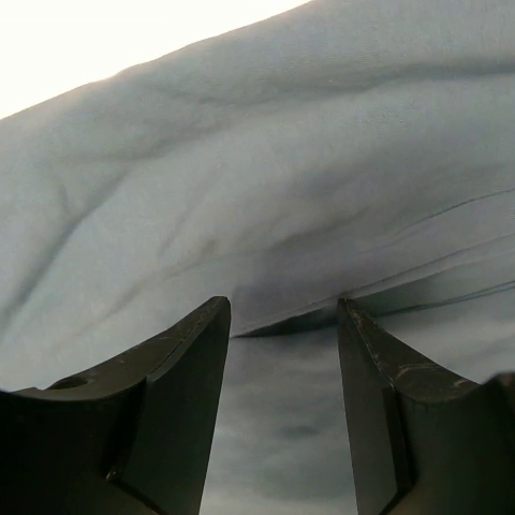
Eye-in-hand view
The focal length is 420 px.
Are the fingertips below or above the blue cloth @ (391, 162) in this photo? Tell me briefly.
In the photo, the fingertips are below the blue cloth @ (391, 162).
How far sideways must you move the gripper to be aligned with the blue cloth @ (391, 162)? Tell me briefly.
Roughly 0.038 meters right for the blue cloth @ (391, 162).
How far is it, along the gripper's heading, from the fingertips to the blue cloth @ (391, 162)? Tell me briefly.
Roughly 0.037 meters ahead of the tips.
